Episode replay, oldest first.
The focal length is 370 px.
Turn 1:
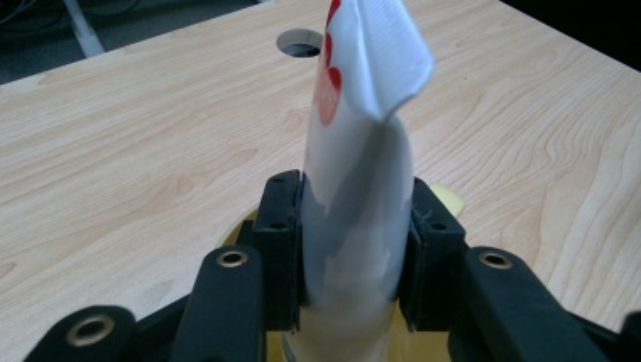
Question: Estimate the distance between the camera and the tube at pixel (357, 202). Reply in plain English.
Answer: Its depth is about 6.9 cm.

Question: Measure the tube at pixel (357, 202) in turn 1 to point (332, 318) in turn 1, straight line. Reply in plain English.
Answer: It's about 3.1 cm.

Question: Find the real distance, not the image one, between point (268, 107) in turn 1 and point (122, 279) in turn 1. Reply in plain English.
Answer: I'd say 16.6 cm.

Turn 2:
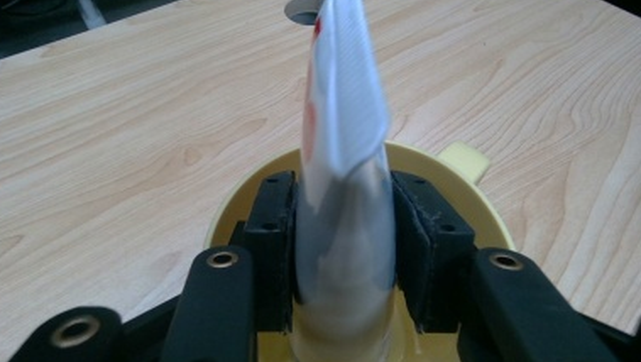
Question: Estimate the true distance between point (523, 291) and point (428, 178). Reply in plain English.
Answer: It's about 4.9 cm.

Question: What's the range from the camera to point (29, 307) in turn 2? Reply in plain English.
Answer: 18.1 cm or so.

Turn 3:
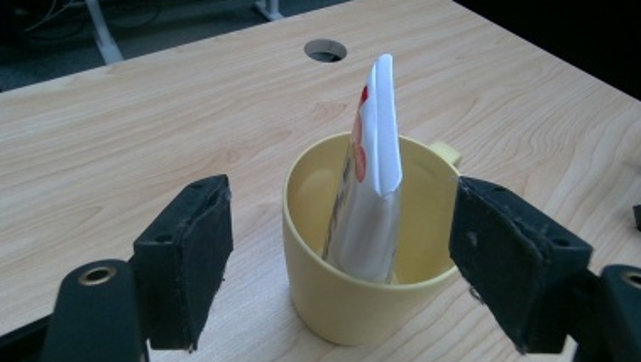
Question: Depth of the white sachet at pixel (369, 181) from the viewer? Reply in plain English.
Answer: I'd say 9.7 cm.

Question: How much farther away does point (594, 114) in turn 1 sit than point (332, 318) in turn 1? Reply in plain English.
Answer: Point (594, 114) in turn 1 is 24.3 cm farther back.

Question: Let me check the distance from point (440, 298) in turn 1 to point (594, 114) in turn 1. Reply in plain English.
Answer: roughly 33.5 cm

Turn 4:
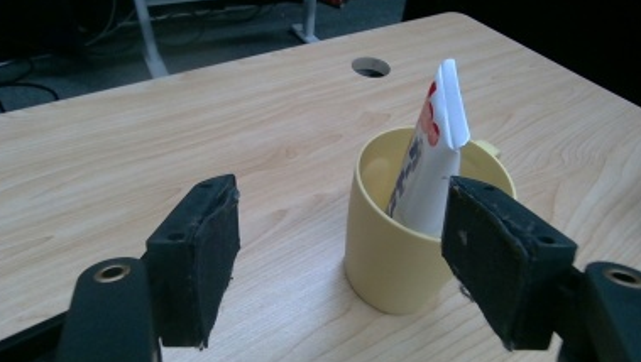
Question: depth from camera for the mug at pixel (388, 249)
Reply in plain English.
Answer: 19.2 cm.

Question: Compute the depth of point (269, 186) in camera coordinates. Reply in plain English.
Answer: It's about 31.7 cm away.

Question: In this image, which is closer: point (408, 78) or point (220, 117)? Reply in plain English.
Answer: Point (220, 117) is closest.

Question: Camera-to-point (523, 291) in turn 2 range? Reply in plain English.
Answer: Roughly 6.3 cm from the viewpoint.

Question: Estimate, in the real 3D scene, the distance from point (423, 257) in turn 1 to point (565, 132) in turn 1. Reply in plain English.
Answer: That's roughly 29.7 cm.

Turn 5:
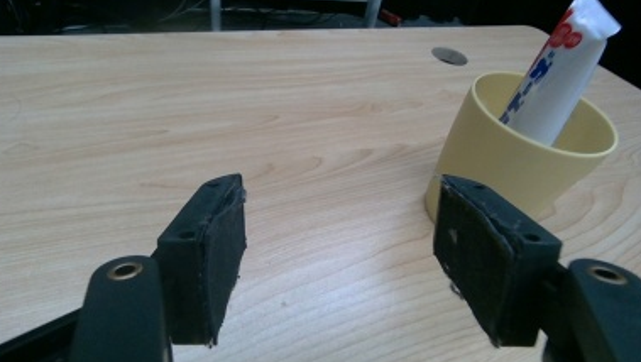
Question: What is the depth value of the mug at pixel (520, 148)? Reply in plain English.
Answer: Maybe 20.2 cm.

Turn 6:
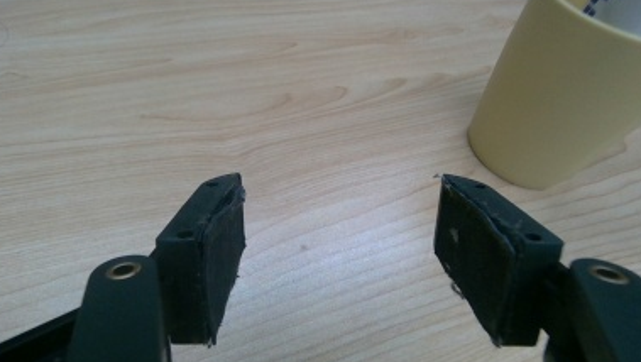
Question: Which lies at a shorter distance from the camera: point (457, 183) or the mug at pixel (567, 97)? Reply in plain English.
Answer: The nearer one is point (457, 183).

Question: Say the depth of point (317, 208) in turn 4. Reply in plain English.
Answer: Point (317, 208) in turn 4 sits about 30.6 cm away.

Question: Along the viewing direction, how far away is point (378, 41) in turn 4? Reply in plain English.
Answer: Close to 51.7 cm.

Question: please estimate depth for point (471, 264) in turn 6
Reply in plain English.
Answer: 8.7 cm.

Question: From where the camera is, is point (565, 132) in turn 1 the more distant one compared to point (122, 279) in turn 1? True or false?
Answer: True

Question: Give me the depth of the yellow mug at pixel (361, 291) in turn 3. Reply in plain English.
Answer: Maybe 14.0 cm.

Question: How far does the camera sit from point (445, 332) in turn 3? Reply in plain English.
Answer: I'd say 23.0 cm.

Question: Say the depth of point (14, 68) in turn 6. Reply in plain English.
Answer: Looks like 23.8 cm.

